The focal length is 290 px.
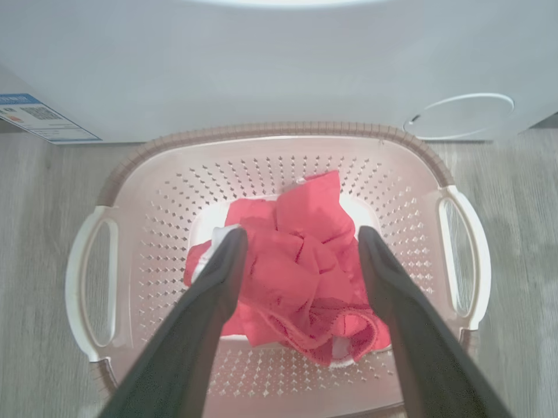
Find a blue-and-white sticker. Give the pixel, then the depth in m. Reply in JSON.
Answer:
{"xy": [32, 116], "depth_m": 0.328}

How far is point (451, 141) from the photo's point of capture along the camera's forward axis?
403 millimetres

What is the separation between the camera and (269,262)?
268 mm

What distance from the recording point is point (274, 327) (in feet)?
0.928

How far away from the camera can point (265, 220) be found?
0.334m

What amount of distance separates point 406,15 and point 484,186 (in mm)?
313

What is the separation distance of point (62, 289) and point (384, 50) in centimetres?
49.0

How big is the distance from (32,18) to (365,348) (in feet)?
1.184

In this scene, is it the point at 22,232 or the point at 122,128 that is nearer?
the point at 122,128

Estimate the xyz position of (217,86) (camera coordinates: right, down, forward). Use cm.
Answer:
(-5.4, -11.0, 26.4)

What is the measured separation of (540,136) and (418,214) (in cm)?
33.2

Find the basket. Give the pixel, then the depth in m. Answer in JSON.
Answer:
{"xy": [283, 130], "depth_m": 0.261}

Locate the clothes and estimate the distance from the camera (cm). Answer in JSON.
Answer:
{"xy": [300, 273], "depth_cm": 26.1}

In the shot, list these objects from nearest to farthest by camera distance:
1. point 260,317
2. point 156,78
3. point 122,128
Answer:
1. point 156,78
2. point 260,317
3. point 122,128

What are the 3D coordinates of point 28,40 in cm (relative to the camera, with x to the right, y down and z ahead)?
(-17.8, -12.0, 21.6)

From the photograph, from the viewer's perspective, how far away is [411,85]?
0.252 meters

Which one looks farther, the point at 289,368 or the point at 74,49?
the point at 289,368

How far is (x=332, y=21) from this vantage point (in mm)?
190

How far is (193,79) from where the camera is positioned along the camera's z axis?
25.6 centimetres

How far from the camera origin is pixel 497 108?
0.285 metres
